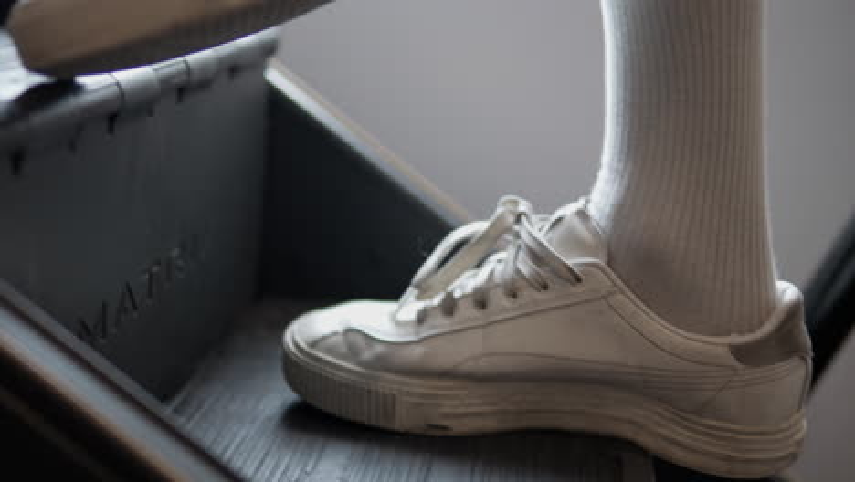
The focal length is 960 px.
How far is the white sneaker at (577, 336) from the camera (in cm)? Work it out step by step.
Edge pixels: (289, 326), (807, 399)
True size across the view ≈ 32.3 cm
Size in the image = √((807 - 289)² + (399 - 326)²) = 523 px
Distance from the camera = focal length · true size / size in the image = 960 · 32.3 / 523 = 59.3 cm
